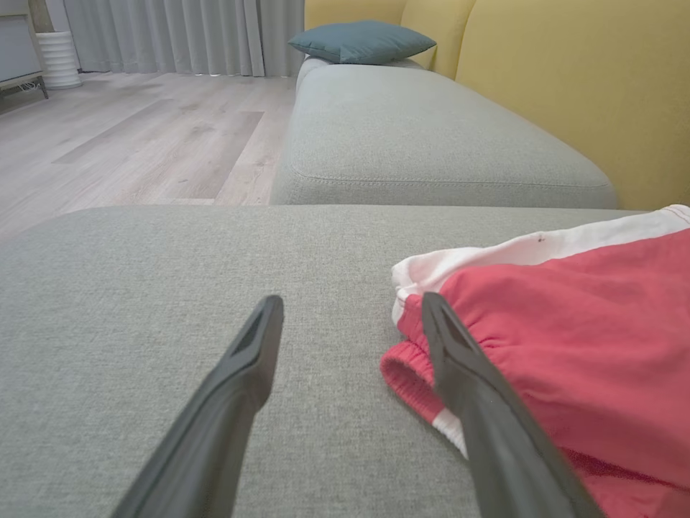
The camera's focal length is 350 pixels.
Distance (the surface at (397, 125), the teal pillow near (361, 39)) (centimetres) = 103.4
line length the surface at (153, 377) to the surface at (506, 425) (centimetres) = 16.7
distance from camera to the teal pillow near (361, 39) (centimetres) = 143.0
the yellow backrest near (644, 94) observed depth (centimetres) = 55.1
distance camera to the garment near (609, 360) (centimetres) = 12.3
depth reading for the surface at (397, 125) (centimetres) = 62.2
